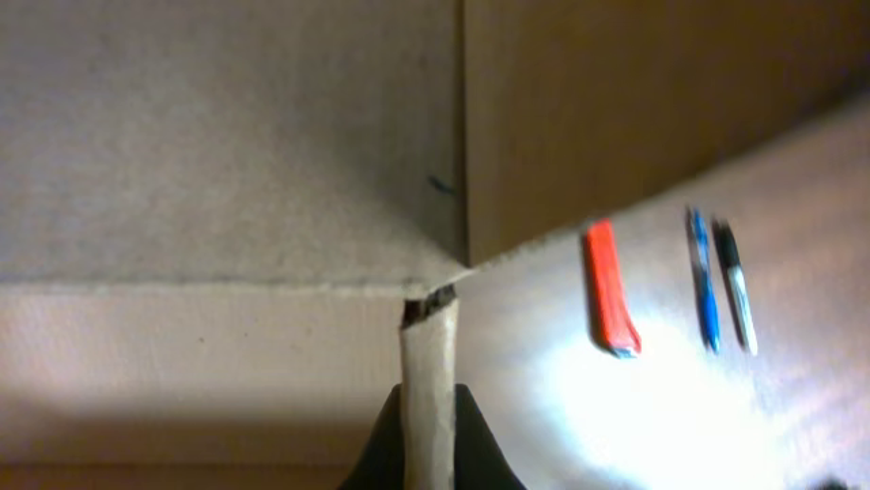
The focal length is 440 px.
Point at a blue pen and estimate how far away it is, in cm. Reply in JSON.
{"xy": [708, 313], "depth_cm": 44.2}
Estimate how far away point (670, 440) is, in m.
0.432
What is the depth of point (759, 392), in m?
0.459
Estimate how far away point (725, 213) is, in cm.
45.6
